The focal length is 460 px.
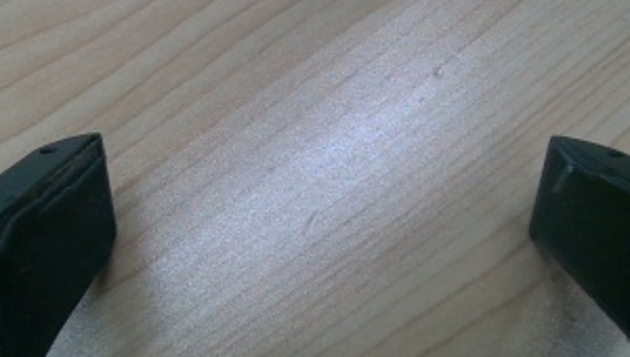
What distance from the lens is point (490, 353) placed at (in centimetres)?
9.4

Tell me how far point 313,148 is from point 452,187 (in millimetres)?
33

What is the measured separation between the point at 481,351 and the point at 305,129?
0.198 feet

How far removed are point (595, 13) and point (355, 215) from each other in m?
0.091

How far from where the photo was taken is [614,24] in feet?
0.415

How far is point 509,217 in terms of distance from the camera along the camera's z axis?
104mm

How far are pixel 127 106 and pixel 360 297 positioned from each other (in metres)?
0.070

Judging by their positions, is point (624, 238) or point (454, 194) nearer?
point (624, 238)

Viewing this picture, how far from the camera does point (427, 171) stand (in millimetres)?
107

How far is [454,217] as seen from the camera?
0.340 ft

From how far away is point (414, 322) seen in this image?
0.095m

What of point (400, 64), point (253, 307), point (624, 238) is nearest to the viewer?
point (624, 238)

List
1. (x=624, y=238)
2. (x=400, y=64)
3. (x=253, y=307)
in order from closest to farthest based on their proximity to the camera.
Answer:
(x=624, y=238) → (x=253, y=307) → (x=400, y=64)

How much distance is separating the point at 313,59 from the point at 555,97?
62mm

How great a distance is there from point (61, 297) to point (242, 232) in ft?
0.125

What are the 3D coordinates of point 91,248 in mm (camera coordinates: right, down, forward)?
(-40, 13, 80)

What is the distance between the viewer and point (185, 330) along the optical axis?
9.1 cm

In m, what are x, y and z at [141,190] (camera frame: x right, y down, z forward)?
(-0.039, 0.003, 0.101)

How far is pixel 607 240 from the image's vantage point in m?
0.070

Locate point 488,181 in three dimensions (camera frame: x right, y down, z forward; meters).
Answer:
(0.040, 0.001, 0.107)

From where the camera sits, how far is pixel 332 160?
0.106m

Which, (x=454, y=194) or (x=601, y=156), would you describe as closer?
(x=601, y=156)

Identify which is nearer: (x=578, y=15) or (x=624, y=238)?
(x=624, y=238)
